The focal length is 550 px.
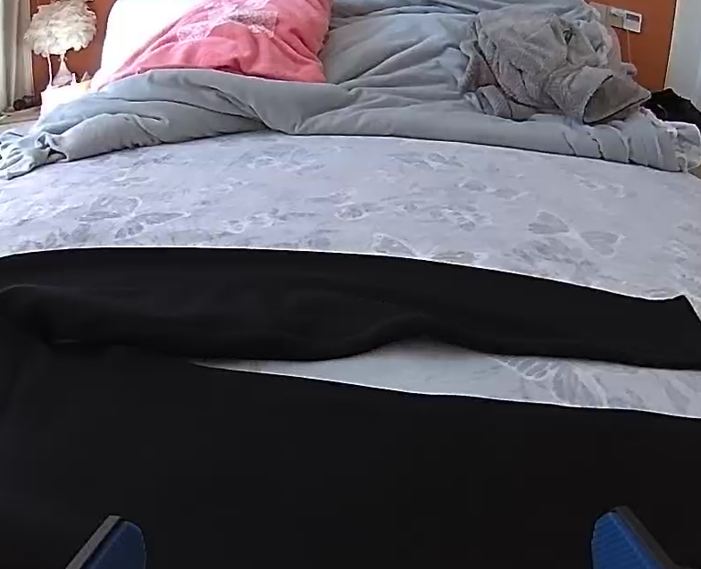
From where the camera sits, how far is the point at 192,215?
2.244 feet

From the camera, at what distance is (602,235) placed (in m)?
0.705

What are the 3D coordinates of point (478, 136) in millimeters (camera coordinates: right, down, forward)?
(285, -340, 1194)

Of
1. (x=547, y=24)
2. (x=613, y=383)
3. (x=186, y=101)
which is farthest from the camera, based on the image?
(x=547, y=24)

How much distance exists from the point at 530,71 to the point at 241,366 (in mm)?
1147

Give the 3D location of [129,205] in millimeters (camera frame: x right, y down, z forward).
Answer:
(-308, -116, 722)

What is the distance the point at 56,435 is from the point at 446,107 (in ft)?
3.963

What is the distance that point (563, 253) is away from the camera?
2.073 ft

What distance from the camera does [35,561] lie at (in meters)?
0.216

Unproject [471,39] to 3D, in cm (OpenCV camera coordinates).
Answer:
(31.9, -67.5, 137.2)

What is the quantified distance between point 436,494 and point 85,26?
221.7 centimetres

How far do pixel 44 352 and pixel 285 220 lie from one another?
14.26 inches

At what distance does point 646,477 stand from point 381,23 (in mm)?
1473

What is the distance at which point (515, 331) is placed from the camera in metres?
0.434

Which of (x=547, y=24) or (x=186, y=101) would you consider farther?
(x=547, y=24)

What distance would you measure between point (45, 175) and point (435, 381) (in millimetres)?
833

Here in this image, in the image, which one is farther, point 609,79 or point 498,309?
point 609,79

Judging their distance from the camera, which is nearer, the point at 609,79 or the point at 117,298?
the point at 117,298

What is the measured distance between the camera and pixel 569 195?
88.4 centimetres

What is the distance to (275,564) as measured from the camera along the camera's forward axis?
0.236 metres

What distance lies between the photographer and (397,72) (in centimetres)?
137.2

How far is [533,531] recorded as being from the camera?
25.7 centimetres

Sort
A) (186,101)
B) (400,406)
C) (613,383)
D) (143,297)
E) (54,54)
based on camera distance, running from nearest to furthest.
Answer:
(400,406), (613,383), (143,297), (186,101), (54,54)
